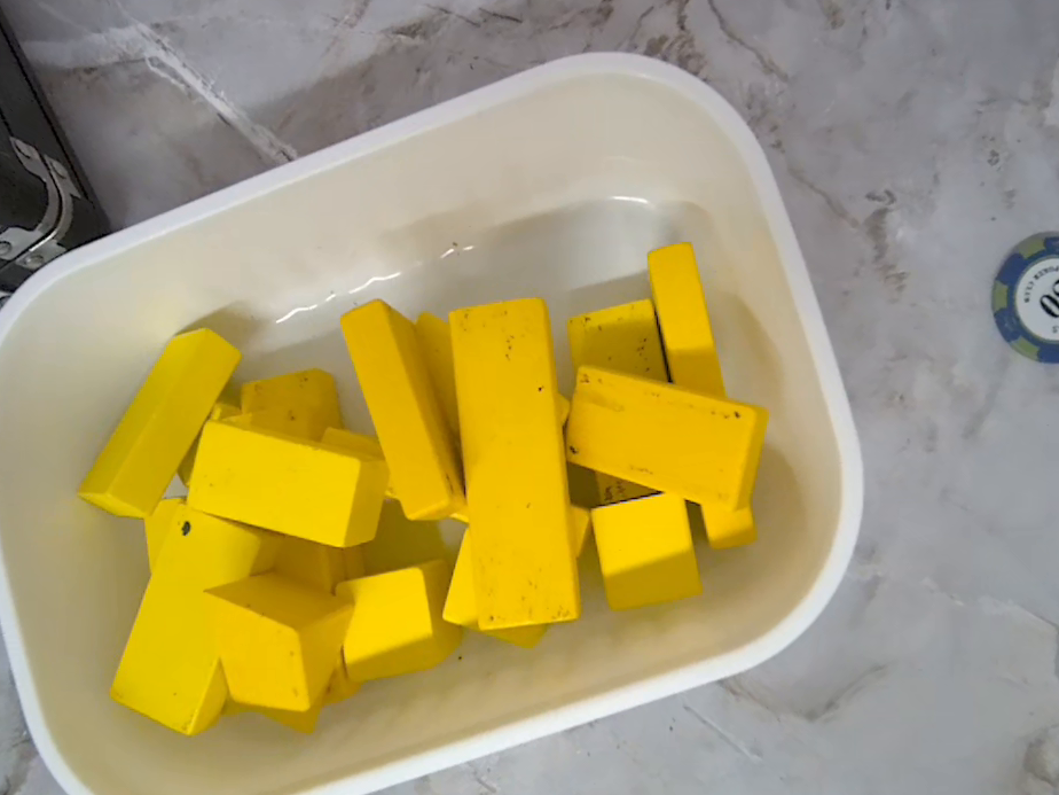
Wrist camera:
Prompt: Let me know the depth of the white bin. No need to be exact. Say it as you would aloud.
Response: twenty-six centimetres

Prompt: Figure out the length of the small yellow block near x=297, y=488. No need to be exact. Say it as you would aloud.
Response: five centimetres

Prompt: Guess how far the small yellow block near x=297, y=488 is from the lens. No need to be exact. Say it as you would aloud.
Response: twenty-two centimetres

